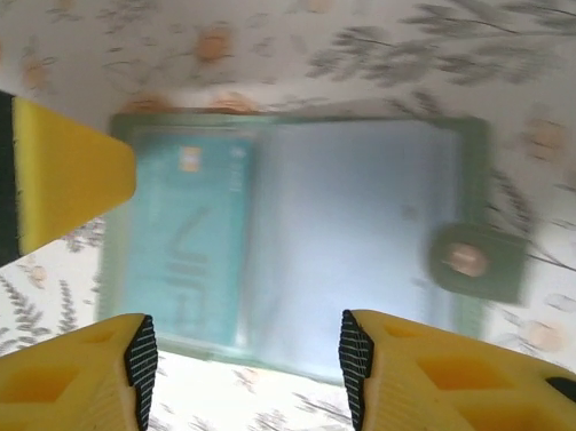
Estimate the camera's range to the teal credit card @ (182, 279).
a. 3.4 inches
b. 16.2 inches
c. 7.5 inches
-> c
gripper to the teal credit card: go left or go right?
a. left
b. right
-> a
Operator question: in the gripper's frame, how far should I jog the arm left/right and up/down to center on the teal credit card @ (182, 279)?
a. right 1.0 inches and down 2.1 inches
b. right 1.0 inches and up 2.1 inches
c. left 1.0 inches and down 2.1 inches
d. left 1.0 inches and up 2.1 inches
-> c
